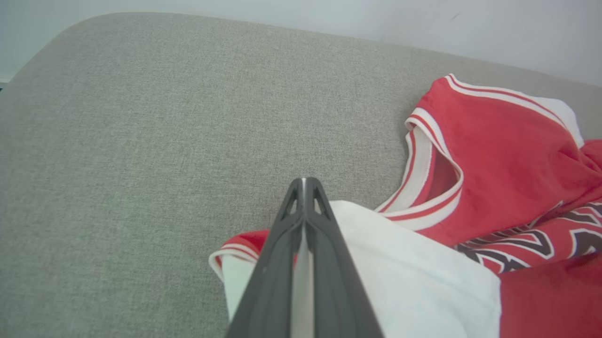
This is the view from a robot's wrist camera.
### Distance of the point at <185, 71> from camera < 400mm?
yes

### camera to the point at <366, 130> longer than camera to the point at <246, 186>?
yes

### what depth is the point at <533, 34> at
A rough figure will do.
About 441mm from the camera.

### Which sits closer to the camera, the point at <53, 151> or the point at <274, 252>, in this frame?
It looks like the point at <274, 252> is nearer.

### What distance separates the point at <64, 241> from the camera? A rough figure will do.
Close to 143mm.

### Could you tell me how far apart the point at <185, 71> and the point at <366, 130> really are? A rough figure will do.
Somewhere around 188mm.

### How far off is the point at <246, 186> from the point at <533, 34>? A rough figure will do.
661mm or so.

